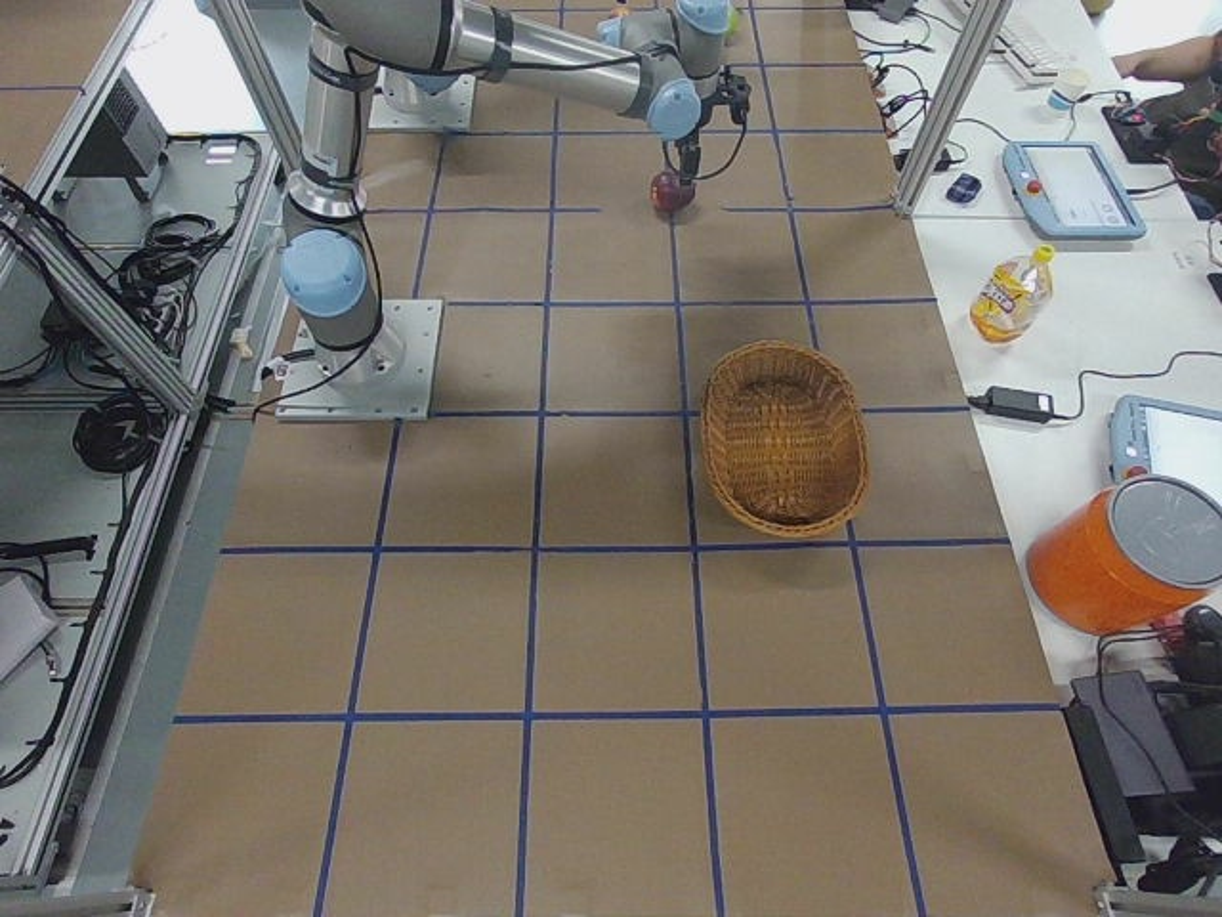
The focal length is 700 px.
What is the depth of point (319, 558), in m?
1.055
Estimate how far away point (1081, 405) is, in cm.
126.8
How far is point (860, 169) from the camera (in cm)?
147.3
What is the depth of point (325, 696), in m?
0.956
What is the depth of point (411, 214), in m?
1.407
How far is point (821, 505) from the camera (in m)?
1.075
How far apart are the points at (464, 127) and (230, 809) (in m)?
1.338
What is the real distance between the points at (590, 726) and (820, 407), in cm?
61.3
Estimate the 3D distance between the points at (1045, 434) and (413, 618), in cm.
111.0
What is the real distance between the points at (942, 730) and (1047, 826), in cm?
15.2
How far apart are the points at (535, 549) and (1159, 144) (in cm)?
166.3
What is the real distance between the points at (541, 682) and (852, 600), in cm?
46.0
